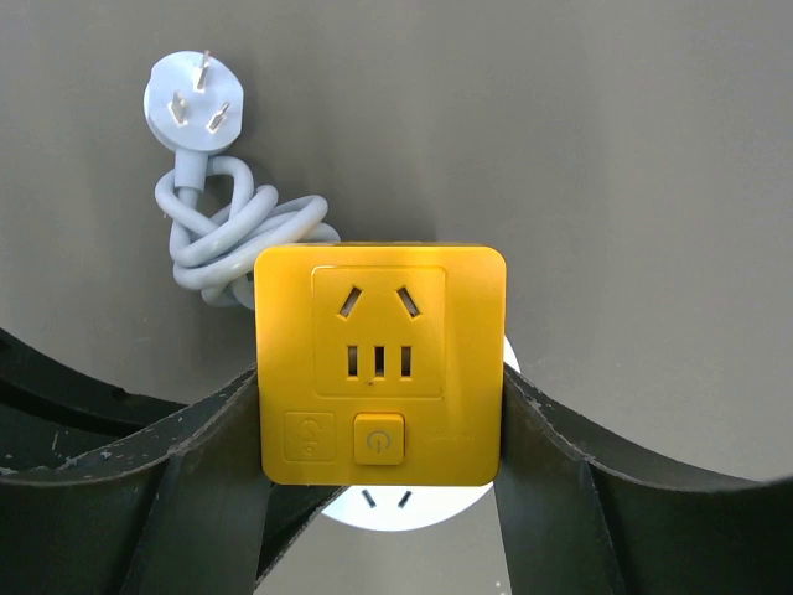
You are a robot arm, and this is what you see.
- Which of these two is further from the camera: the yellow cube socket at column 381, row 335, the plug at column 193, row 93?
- My answer is the plug.
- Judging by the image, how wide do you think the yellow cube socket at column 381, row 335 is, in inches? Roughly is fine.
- Best guess: 2 inches.
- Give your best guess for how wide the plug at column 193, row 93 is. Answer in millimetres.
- Just about 34 millimetres.
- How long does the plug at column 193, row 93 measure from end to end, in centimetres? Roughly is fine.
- I'd say 5 centimetres.
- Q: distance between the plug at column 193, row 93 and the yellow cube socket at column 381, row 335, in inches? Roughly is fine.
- About 5 inches, straight-line.
